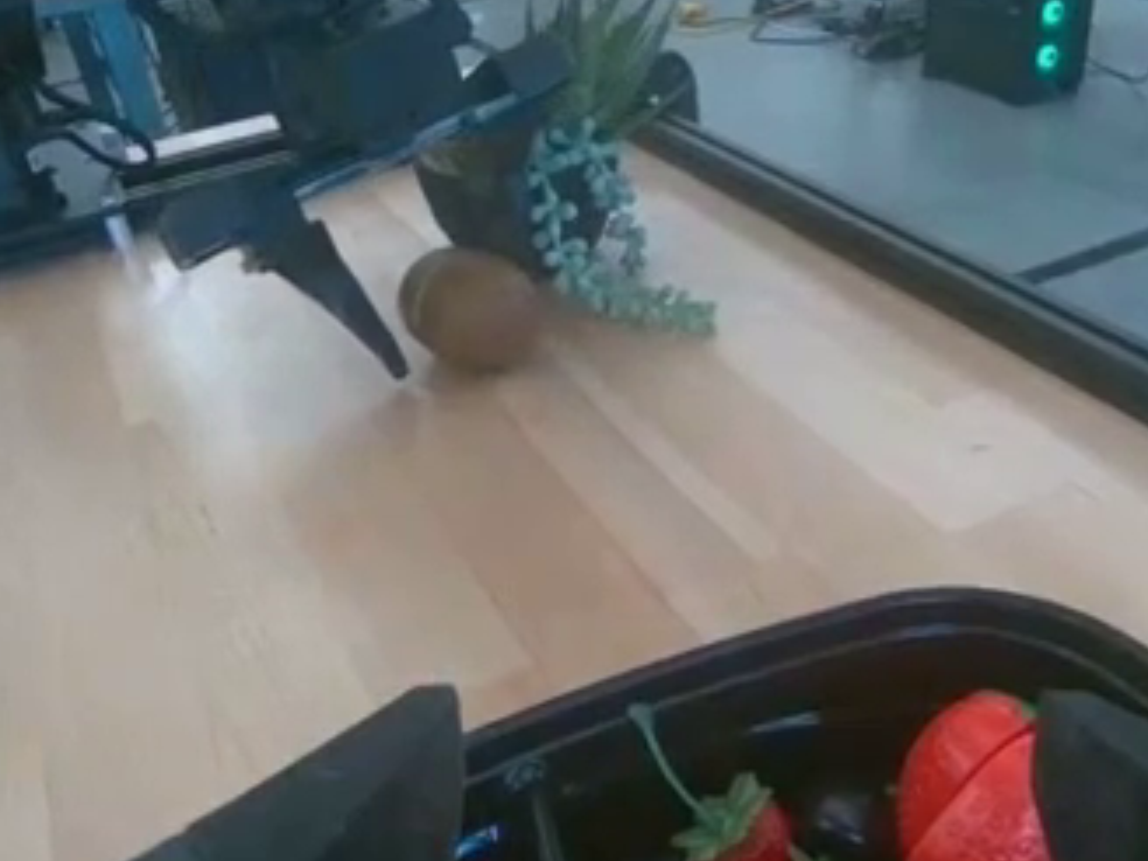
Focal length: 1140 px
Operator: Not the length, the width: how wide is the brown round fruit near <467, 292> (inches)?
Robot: 2.5 inches.
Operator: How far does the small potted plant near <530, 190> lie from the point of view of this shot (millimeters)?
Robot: 509 millimeters.
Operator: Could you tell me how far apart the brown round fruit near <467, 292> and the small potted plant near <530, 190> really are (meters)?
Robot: 0.065 meters.
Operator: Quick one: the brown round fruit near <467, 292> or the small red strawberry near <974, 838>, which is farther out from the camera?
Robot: The brown round fruit.
